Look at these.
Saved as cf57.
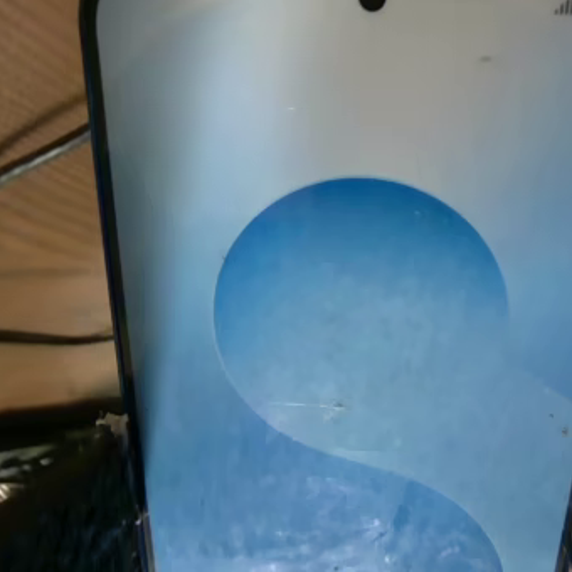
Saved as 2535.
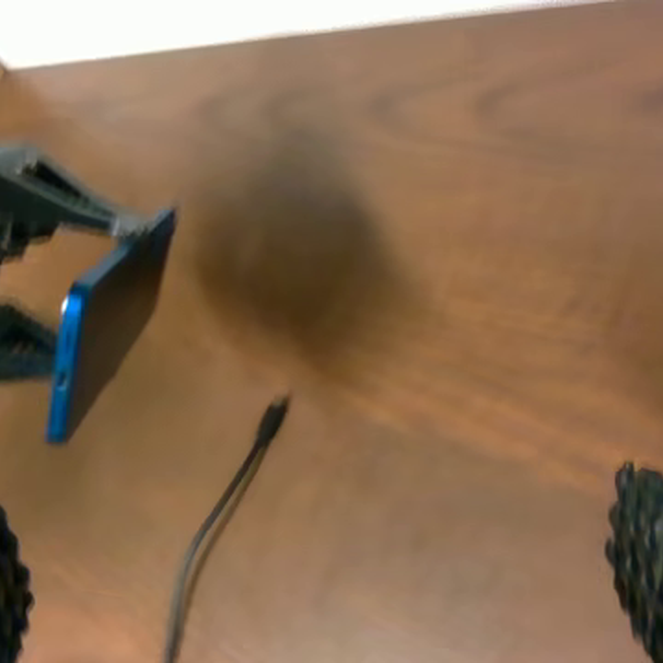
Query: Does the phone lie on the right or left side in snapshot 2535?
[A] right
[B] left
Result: [B]
